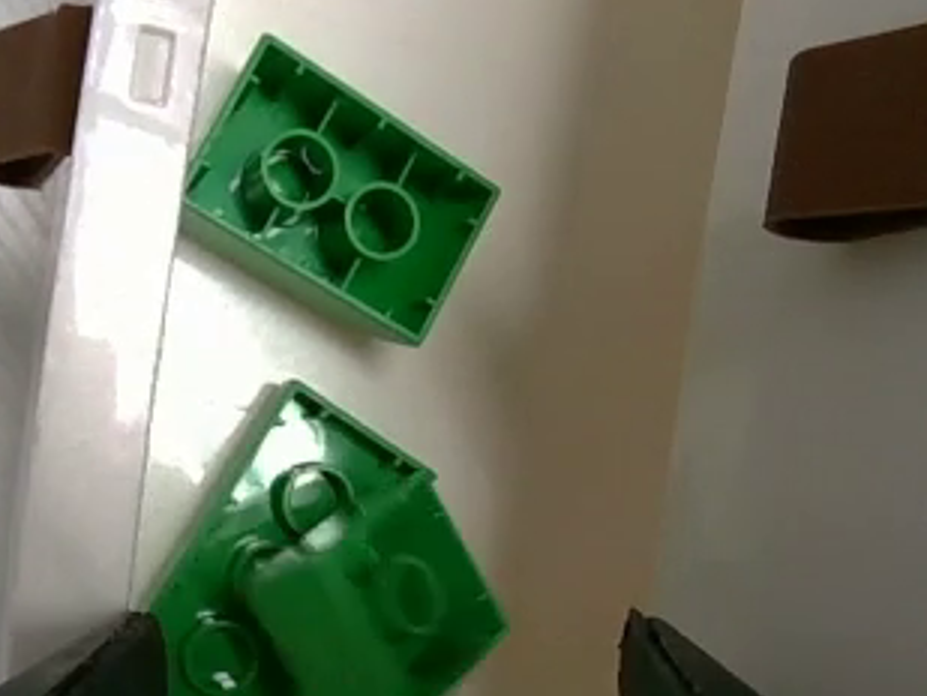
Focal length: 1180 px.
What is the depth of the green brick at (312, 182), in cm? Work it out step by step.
Real size: about 4.8 cm
Opposite edges: (214, 127), (460, 266)
Size in the image = sqrt((460 - 214)^2 + (266 - 127)^2) = 283 px
Depth = focal length * real size / size in the image = 1180 * 4.8 / 283 = 20.0 cm
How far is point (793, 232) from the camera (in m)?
0.139
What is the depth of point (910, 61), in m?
0.123
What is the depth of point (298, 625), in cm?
20.0
